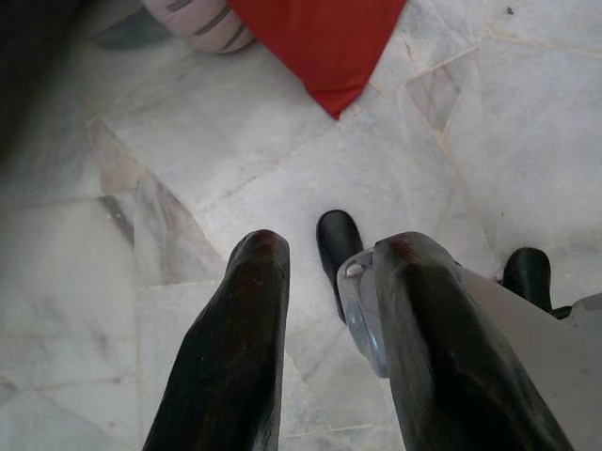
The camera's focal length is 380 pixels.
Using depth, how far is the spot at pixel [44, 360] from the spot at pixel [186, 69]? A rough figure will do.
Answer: 576 millimetres
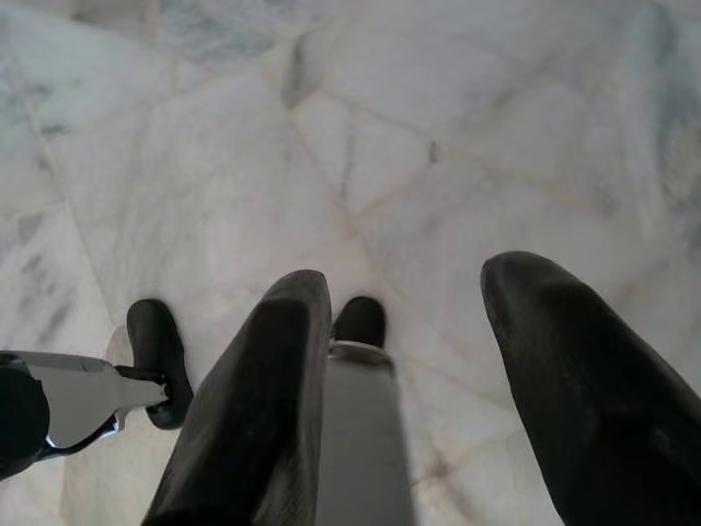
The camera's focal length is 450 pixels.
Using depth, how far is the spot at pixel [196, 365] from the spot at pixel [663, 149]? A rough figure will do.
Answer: 768 millimetres
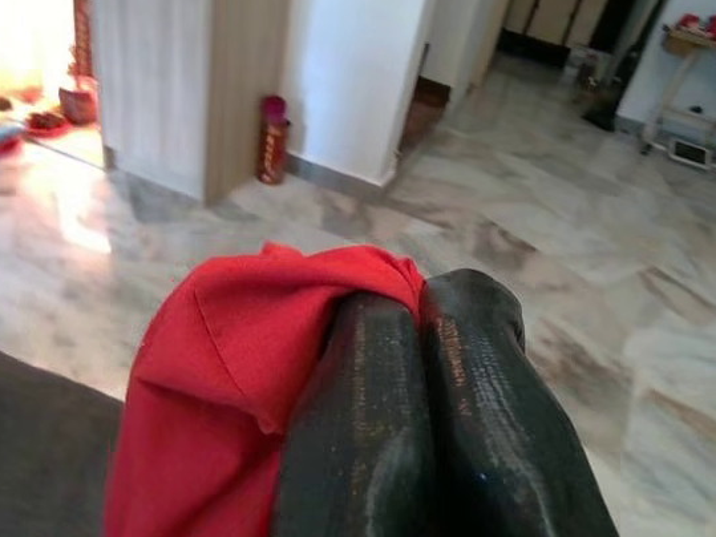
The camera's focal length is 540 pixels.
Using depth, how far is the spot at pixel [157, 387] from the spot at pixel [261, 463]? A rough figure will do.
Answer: 22 millimetres
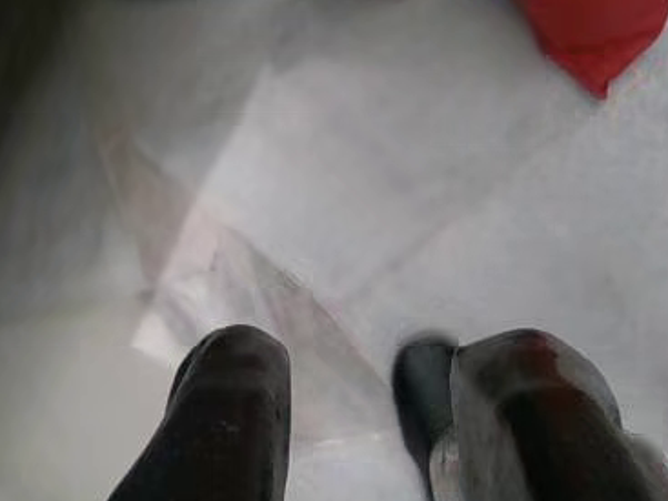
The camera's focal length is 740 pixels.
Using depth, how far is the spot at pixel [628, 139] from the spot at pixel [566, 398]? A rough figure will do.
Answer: 615 millimetres
